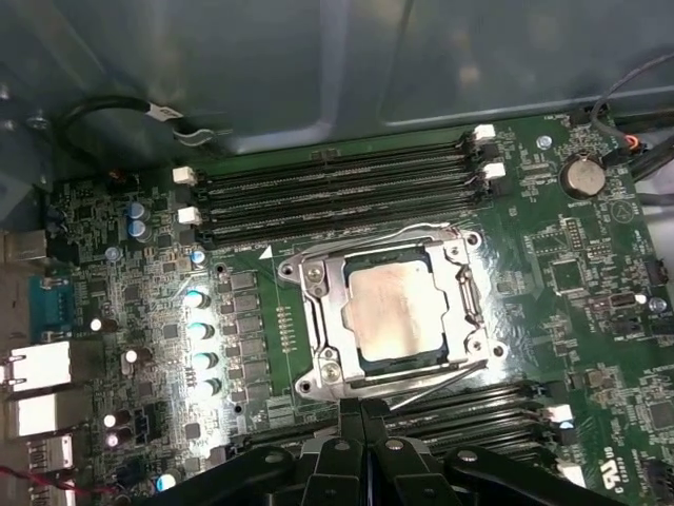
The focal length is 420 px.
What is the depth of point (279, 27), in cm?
13.9
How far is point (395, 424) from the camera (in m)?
0.19
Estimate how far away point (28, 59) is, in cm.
13.1
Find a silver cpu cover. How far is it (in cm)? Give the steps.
Pixel: (380, 313)
Opposite edges: (308, 329), (477, 294)
Size in the image = sqrt((477 - 308)**2 + (329 - 294)**2) = 173 px
Physical size ~ 8.3 cm
Distance from the camera = focal length * physical size / size in the image = 420 * 8.3 / 173 = 20.2 cm
